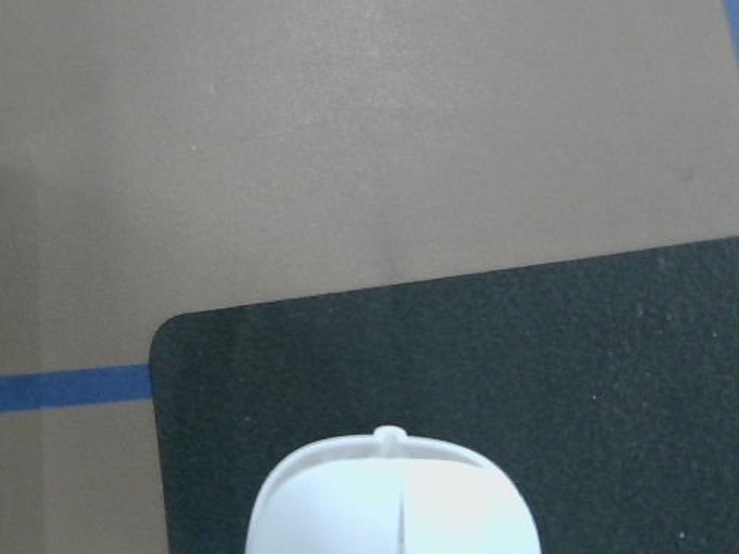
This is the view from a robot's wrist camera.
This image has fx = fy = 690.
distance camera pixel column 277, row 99 It's about 22.1 cm away.
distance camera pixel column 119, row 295 It's about 19.8 cm away.
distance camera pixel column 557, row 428 It's about 21.2 cm away.
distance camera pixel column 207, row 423 It's about 19.4 cm away.
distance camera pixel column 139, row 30 It's about 21.7 cm away.
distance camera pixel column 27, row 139 It's about 20.3 cm away.
